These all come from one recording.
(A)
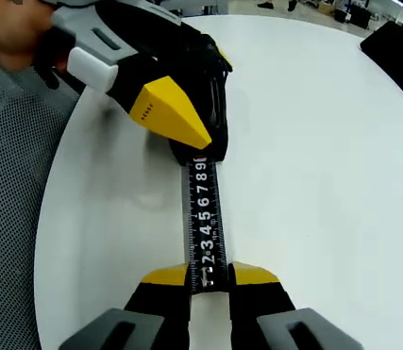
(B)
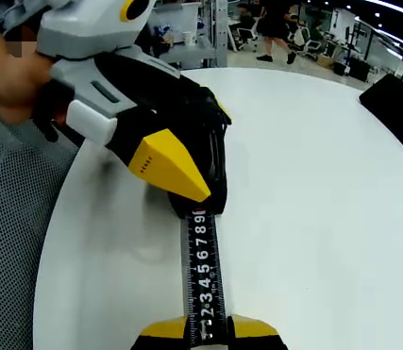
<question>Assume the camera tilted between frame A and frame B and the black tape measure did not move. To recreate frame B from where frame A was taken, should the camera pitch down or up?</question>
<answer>Up.</answer>
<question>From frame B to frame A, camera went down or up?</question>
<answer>Down.</answer>
